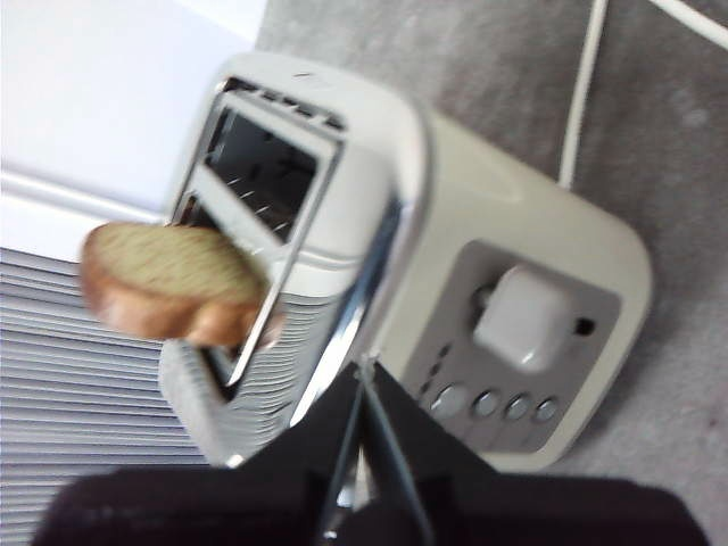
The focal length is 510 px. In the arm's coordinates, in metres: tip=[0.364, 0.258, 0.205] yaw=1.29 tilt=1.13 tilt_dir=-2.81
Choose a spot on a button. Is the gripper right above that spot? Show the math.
Button: pixel (523, 320)
Going straight down, the gripper lands at: (677, 442)
Gap right in the picture ≈ 0.015 m, ignoring height (the point only appears left of the landing spot because of the viewpoint)
Gap up in the picture ≈ 0.022 m
Picture right, in the arm's axes = (cos(yaw), sin(yaw)) = (cos(1.29), sin(1.29)) = (0.277, 0.961)
Picture up, in the arm's axes = (-sin(yaw), cos(yaw)) = (-0.961, 0.277)
Move = gap right × picture right + gap up × picture up = 0.015 × (0.277, 0.961) + 0.022 × (-0.961, 0.277) = (-0.017, 0.021) m
New position = tip + move = (0.364, 0.258) + (-0.017, 0.021) = (0.347, 0.279) m
Distance to move = √((-0.017)² + 0.021²) = 0.027 m
Lined up (within 0.02 m)? 0.027 ≥ 0.02, so no
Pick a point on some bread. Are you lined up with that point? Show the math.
Bread: pixel (172, 280)
Going straight down, the gripper lands at: (677, 442)
Gap right in the picture ≈ -0.108 m
Gap up in the picture ≈ 0.057 m
Picture right, in the arm's axes = (cos(yaw), sin(yaw)) = (cos(1.29), sin(1.29)) = (0.277, 0.961)
Picture up, in the arm's axes = (-sin(yaw), cos(yaw)) = (-0.961, 0.277)
Move = gap right × picture right + gap up × picture up = -0.108 × (0.277, 0.961) + 0.057 × (-0.961, 0.277) = (-0.085, -0.088) m
New position = tip + move = (0.364, 0.258) + (-0.085, -0.088) = (0.279, 0.170) m
Distance to move = √((-0.085)² + (-0.088)²) = 0.122 m
Lined up (within 0.02 m)? 0.122 ≥ 0.02, so no
